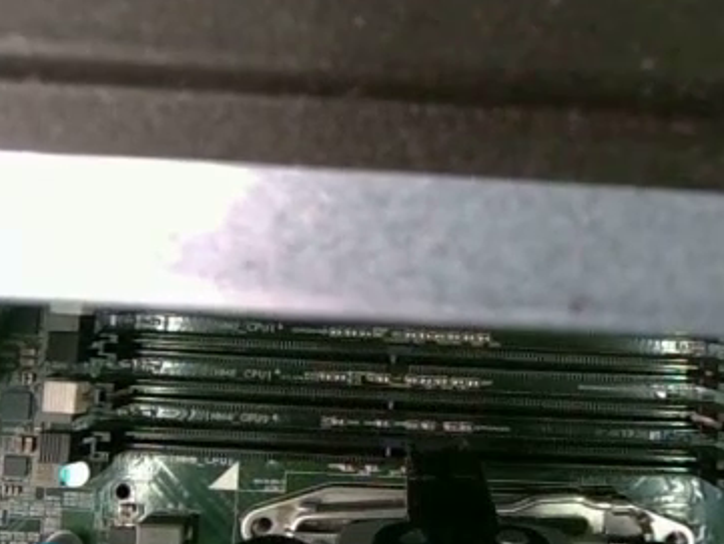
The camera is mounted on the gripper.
<question>Range to the point at (662, 235)?</question>
<answer>3.6 cm</answer>
<question>How far from the camera would you say the point at (217, 255) is?</question>
<answer>3.6 cm</answer>
<question>Let me know whether the point at (504, 370) is farther from the camera than 38 cm.</question>
<answer>no</answer>
<question>The point at (534, 400) and the point at (81, 95): which one is nearer to the camera?</question>
<answer>the point at (81, 95)</answer>
